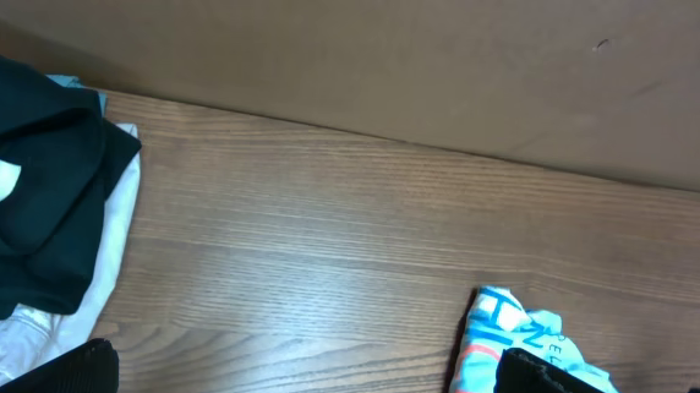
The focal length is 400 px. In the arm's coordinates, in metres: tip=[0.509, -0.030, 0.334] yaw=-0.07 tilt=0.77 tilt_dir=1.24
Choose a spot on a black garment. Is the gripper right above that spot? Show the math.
Black garment: at (5, 251)
Where the gripper would land: (227, 341)
Error right in the picture ≈ -0.160 m
Error up in the picture ≈ 0.059 m
Picture right, in the arm's axes = (cos(yaw), sin(yaw)) = (cos(-0.07), sin(-0.07)) = (0.998, -0.070)
Picture up, in the arm's axes = (-sin(yaw), cos(yaw)) = (0.070, 0.998)
Move = error right * picture right + error up * picture up = -0.160 * (0.998, -0.070) + 0.059 * (0.070, 0.998) = (-0.156, 0.070) m
Target = tip + move = (0.509, -0.030) + (-0.156, 0.070) = (0.353, 0.040) m
Distance to move = sqrt((-0.156)^2 + 0.070^2) = 0.171 m
Lined up (within 0.02 m)? 0.171 >= 0.02, so no
